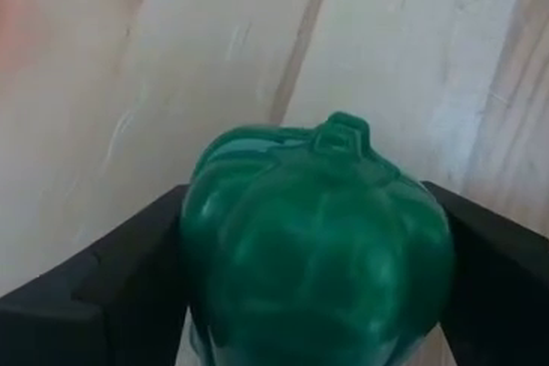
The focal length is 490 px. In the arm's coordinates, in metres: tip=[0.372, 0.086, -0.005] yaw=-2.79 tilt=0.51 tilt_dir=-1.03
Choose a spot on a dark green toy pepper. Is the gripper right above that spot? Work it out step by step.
Dark green toy pepper: at (316, 250)
Going straight down, the gripper lands at: (304, 200)
Error right in the image ≈ 0.002 m
Error up in the image ≈ -0.006 m
Image right, in the arm's axes = (cos(yaw), sin(yaw)) = (cos(-2.79), sin(-2.79)) = (-0.939, -0.344)
Image up, in the arm's axes = (-sin(yaw), cos(yaw)) = (0.344, -0.939)
Move = error right × image right + error up × image up = 0.002 × (-0.939, -0.344) + (-0.006) × (0.344, -0.939) = (-0.004, 0.005) m
New position = tip + move = (0.372, 0.086) + (-0.004, 0.005) = (0.368, 0.091) m
Distance to move = √((-0.004)² + 0.005²) = 0.006 m
Lined up (within 0.02 m)? 0.006 < 0.02, so yes
